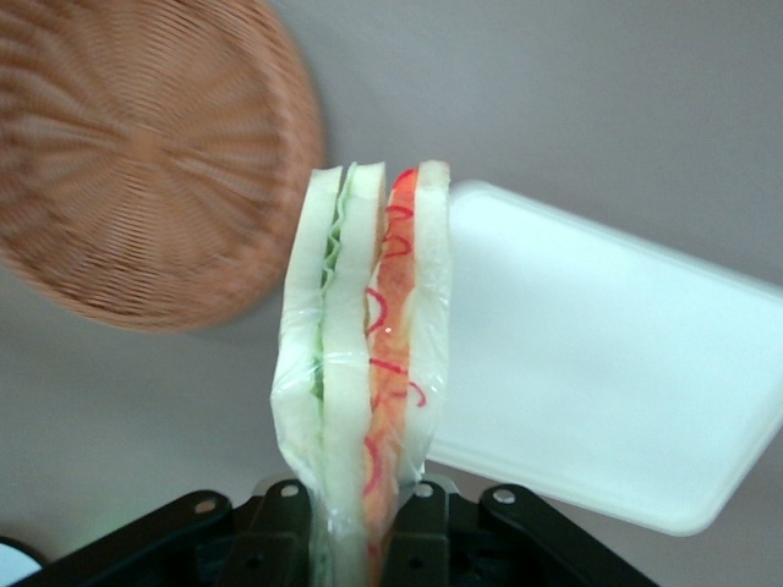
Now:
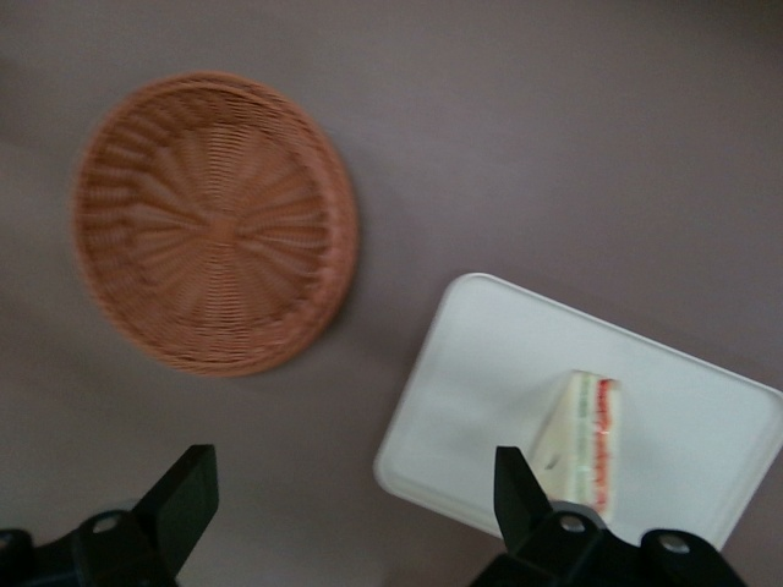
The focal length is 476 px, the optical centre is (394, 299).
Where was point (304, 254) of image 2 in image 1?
[254, 172]
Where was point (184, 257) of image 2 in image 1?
[102, 184]
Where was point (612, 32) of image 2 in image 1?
out of view
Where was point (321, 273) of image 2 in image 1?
[279, 194]
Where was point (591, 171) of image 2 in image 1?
[619, 43]
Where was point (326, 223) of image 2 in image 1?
[279, 128]
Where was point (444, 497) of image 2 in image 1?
[443, 443]
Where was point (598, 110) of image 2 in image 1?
out of view
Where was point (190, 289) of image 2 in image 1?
[117, 225]
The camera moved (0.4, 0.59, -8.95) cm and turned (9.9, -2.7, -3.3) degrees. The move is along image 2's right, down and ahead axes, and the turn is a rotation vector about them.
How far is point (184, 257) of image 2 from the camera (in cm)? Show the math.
Match in image 1: (102, 184)
Lens distortion: small
With the camera's turn undone = (102, 184) rotated by (-9.9, 2.7, 3.3) degrees = (144, 255)
Shift in x = 144 - 184 = -40 px
Pixels from centre = 144 - 394 = -250 px
Depth = (focal length * move right - pixels from centre * move ahead) / shift = (476 * 0.4 - (-250) * (-8.95)) / (-40) = (190.4 - 2237.5) / (-40) = -2047.1 / (-40) = 51.2 cm
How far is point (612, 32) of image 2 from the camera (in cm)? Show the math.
Match in image 1: out of view, so can't triangulate
Depth by eye ≈ 45.1 cm
